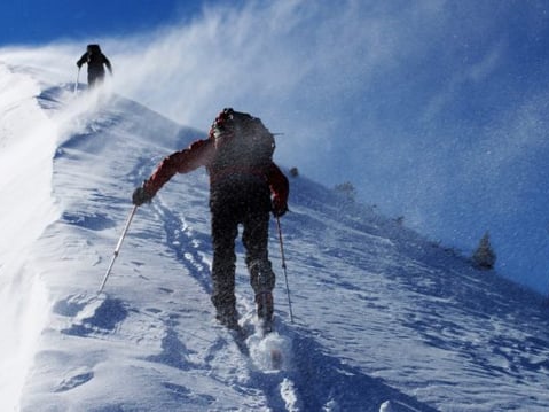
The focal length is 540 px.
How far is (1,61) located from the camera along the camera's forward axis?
1275 inches

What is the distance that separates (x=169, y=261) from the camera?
23.1ft

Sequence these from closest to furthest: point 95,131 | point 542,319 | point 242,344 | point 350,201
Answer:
point 242,344 → point 542,319 → point 95,131 → point 350,201

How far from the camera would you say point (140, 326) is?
4.44 m

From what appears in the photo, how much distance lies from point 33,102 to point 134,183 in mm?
9241

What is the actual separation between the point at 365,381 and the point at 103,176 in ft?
30.4

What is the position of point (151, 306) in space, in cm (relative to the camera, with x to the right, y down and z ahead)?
(-114, 93, 500)

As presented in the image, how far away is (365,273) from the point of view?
9.87 metres

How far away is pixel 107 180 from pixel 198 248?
432 cm

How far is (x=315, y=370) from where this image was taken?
4.36 m

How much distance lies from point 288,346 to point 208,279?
2382 mm

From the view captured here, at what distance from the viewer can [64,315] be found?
13.8ft

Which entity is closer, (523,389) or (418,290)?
(523,389)

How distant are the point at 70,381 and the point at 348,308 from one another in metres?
4.16

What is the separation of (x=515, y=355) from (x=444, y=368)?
73.6 inches

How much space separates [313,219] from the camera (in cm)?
1521

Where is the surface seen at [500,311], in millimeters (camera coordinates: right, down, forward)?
(3869, 1810, 9512)

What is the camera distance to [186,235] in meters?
9.08

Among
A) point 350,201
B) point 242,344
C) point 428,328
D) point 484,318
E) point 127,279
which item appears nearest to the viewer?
point 242,344

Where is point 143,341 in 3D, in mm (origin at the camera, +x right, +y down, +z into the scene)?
(-1002, 1037, 4138)

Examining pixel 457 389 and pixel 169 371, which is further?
pixel 457 389

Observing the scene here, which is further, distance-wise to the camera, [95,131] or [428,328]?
[95,131]

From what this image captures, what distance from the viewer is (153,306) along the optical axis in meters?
5.00
